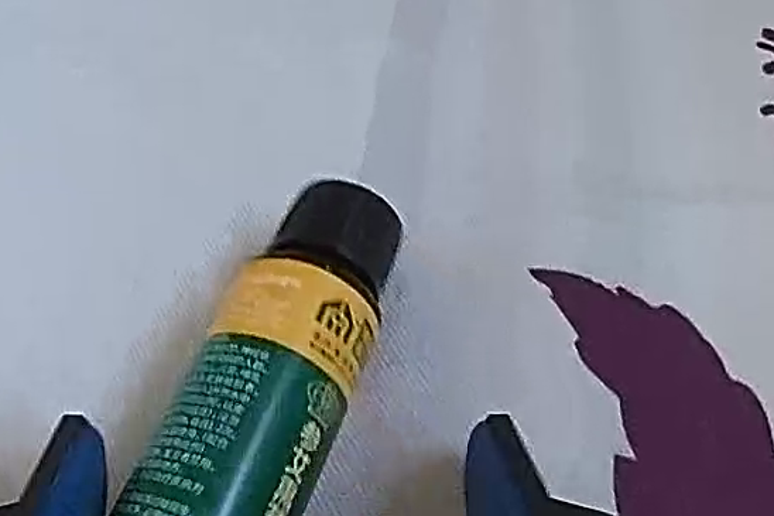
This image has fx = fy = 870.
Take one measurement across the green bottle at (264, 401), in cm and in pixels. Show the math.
True size ≈ 2.2 cm
Endpoints: (190, 369), (337, 432)
Apparent size = √((337 − 190)² + (432 − 369)²) = 160 px
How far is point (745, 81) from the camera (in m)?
0.180
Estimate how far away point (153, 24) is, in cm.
19.8
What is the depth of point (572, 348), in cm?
13.8
